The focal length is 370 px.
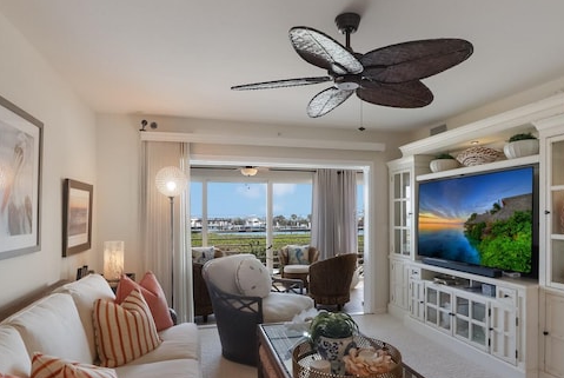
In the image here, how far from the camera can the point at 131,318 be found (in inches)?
89.8

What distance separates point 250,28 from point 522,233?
104 inches

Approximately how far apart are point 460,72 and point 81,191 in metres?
3.47

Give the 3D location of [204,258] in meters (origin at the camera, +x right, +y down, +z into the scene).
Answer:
(-1.21, 1.10, 5.83)

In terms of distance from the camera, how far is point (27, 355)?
4.70 feet

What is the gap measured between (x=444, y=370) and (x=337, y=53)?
280cm

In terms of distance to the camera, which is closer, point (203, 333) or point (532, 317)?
point (532, 317)

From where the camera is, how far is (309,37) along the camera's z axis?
1.55 meters

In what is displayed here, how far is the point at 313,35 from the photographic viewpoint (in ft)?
5.03

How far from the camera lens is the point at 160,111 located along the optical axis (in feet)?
13.7

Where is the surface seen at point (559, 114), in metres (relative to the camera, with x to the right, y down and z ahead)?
(2.00, -0.53, 2.63)

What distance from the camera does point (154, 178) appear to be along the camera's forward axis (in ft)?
14.0

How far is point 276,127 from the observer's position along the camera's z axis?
15.3 ft

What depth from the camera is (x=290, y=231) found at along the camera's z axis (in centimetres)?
748

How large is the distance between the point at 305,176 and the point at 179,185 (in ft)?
12.0

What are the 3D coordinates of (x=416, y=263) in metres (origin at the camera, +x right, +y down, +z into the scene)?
(1.56, 0.86, 4.20)

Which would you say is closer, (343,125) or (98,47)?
(98,47)

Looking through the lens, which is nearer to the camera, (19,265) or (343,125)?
(19,265)

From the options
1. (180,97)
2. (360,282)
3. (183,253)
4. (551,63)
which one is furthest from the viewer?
(360,282)

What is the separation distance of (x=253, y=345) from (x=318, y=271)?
2029mm

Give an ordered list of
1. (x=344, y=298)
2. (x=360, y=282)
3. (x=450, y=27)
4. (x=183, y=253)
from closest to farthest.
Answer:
1. (x=450, y=27)
2. (x=183, y=253)
3. (x=344, y=298)
4. (x=360, y=282)

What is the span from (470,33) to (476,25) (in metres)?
0.10

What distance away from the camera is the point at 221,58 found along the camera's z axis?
2.76 meters
